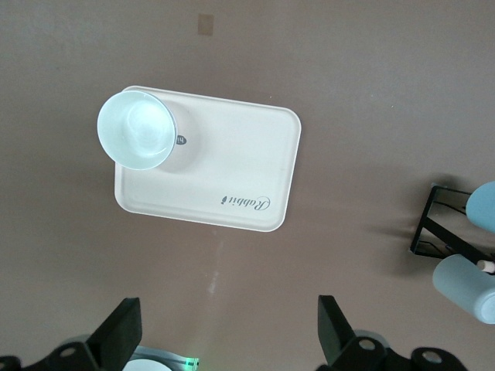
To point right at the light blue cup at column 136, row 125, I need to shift 7.0 in left and 5.4 in up.
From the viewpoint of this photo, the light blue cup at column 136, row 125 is 19.4 in away.
